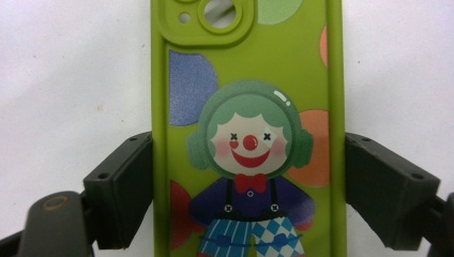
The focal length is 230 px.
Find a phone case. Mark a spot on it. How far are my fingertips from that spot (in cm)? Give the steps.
Where the fingertips would meet: at (248, 141), depth ≈ 11.2 cm
Phone case: at (247, 90), depth ≈ 8.0 cm
Ahead = object depth − fingertip depth = 8.0 − 11.2 = -3.2 cm
Right of the fingertips ≈ -0.3 cm
Down from the fingertips ≈ -2.0 cm
Straight-line distance = √(ahead² + right² + down²) = √((-3.2)² + (-0.3)² + (-2.0)²) = 3.8 cm
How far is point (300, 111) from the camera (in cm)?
8.0
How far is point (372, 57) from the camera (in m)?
0.104
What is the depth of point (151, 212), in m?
0.090
